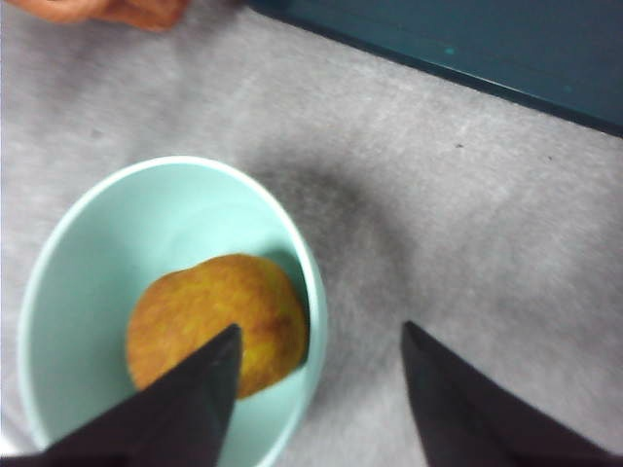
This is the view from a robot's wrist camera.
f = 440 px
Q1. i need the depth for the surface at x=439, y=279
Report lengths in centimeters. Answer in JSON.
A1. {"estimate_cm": 17.5}

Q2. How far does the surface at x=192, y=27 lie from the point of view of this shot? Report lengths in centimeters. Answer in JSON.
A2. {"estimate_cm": 24.1}

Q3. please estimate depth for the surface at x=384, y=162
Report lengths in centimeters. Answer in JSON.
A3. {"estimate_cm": 19.1}

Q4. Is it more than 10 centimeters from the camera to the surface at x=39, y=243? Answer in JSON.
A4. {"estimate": true}

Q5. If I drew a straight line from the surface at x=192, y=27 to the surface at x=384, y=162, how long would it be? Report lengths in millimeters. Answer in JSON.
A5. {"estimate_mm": 136}

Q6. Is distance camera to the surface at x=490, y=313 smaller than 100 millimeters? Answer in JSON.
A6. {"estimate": false}

